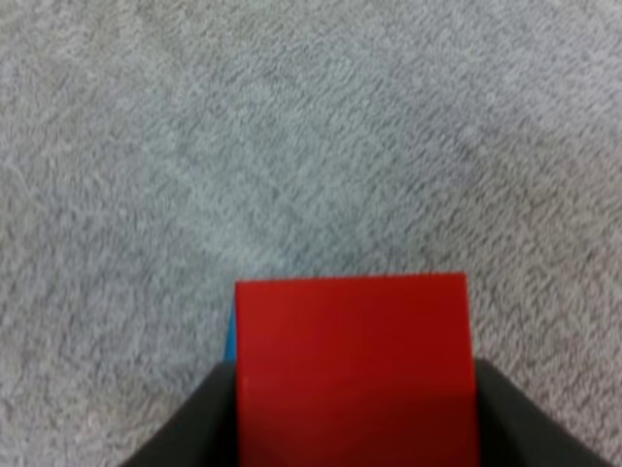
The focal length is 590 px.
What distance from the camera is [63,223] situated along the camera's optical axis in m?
0.184

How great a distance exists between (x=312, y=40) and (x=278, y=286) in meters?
0.125

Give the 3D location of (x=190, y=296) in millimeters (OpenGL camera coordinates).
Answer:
(-39, -16, -181)

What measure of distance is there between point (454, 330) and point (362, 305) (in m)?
0.015

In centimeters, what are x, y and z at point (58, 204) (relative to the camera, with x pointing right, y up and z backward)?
(-8.0, 1.2, -18.5)

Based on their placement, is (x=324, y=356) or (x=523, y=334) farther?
(x=523, y=334)

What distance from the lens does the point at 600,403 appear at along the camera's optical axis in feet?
0.588

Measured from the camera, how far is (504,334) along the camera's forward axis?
0.182m

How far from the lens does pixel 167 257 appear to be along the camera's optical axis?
183 mm

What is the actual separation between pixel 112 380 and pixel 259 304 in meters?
0.102

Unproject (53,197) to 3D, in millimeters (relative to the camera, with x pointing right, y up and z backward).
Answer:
(-82, 14, -185)

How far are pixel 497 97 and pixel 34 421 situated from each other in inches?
6.86

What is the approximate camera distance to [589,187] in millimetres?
189

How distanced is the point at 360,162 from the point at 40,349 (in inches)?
4.44

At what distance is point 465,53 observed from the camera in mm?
196

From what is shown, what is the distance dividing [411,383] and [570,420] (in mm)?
109

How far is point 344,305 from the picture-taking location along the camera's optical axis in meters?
0.095

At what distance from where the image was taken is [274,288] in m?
0.095

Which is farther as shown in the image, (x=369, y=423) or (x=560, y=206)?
(x=560, y=206)

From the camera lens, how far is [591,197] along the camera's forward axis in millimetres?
188

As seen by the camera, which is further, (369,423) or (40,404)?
(40,404)
